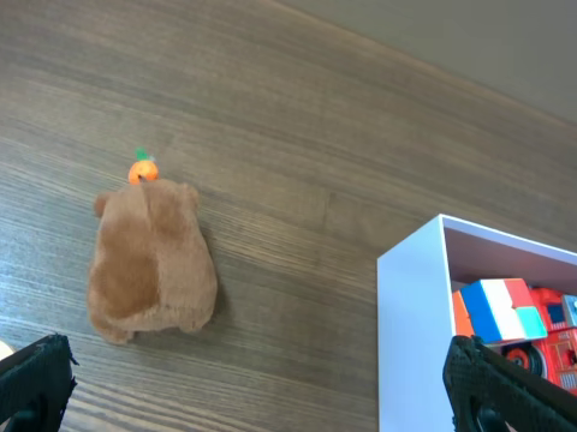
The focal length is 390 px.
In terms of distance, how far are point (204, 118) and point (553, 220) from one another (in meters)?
0.42

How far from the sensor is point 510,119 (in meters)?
0.56

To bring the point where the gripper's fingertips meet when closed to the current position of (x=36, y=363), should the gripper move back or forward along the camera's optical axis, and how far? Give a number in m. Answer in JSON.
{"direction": "back", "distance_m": 0.018}

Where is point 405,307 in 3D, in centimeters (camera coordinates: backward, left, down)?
(-30.3, -8.8, 7.0)

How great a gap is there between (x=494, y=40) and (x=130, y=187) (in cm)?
51.1

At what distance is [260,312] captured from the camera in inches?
12.17

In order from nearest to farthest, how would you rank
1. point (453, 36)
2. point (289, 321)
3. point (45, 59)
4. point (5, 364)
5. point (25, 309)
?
point (5, 364) → point (25, 309) → point (289, 321) → point (45, 59) → point (453, 36)

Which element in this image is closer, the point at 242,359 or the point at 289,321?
the point at 242,359

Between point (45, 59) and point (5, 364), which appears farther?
point (45, 59)

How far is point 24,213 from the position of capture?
0.28 meters

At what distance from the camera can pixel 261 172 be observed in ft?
1.24

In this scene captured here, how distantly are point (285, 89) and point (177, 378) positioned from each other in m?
0.32

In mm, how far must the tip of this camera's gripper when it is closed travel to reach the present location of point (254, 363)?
209

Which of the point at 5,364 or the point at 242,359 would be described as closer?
the point at 5,364

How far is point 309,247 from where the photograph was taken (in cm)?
35.3

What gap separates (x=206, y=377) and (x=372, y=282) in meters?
0.17

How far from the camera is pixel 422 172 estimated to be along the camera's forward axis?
0.45 meters

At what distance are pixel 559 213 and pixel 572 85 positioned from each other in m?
0.20

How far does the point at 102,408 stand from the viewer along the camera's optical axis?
24.3 centimetres

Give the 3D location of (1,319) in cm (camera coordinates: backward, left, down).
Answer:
(-24.6, 19.2, 7.0)

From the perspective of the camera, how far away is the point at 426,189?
17.33 inches

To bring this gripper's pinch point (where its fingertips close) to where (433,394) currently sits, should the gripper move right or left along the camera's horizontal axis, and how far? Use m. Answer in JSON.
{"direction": "right", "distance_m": 0.098}

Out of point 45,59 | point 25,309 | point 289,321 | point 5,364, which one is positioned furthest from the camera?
point 45,59

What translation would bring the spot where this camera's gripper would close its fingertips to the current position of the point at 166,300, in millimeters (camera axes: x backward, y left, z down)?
(-125, 62, 15)

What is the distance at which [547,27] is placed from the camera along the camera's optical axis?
1.645 feet

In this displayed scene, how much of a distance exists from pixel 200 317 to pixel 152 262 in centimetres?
5.2

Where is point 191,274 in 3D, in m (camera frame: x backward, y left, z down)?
(-0.225, 0.057, 0.034)
